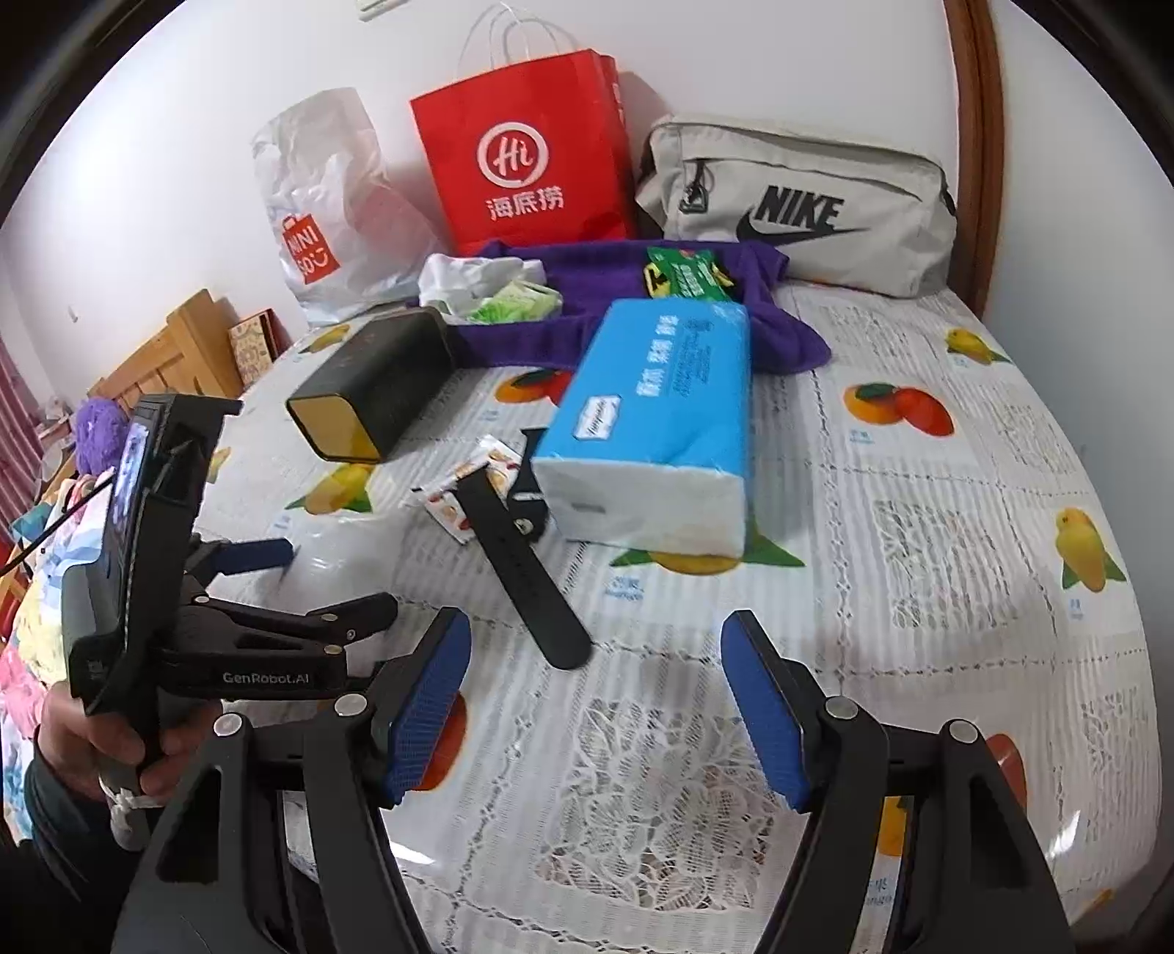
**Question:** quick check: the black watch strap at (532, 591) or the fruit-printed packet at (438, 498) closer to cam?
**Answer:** The black watch strap

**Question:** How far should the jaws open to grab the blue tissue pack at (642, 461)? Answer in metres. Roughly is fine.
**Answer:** Approx. 0.08 m

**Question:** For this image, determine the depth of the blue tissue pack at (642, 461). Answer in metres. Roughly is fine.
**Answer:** Approx. 0.17 m

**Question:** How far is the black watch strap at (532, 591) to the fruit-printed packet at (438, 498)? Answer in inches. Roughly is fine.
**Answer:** Approx. 4 in

